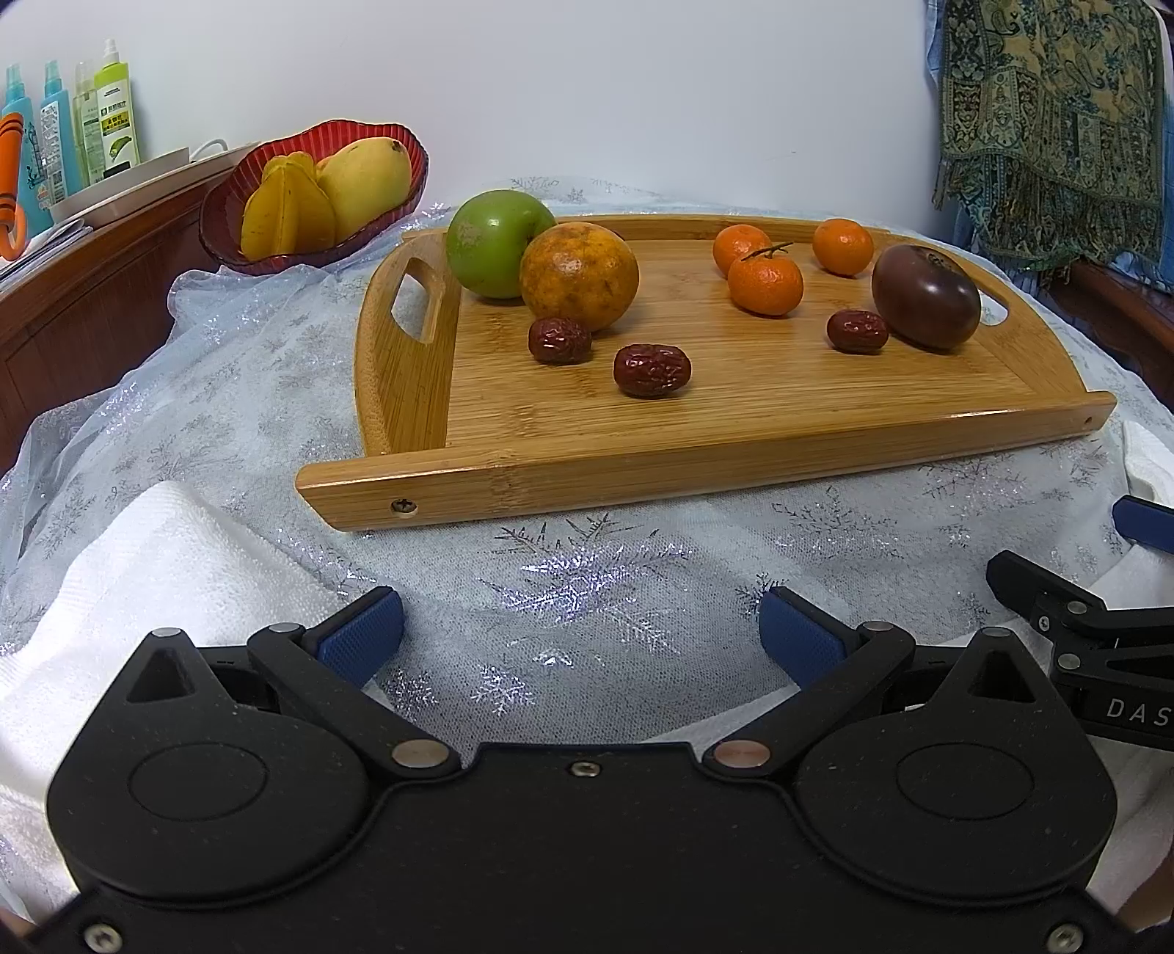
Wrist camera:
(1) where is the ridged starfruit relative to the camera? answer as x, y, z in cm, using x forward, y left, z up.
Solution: (32.5, 21.9, 18.4)
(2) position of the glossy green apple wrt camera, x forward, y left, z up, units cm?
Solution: (24.4, 4.6, 10.8)
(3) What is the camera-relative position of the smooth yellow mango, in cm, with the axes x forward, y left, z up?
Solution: (36.1, 17.0, 21.5)
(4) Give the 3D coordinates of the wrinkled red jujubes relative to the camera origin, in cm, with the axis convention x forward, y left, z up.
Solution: (19.8, -2.5, 3.3)
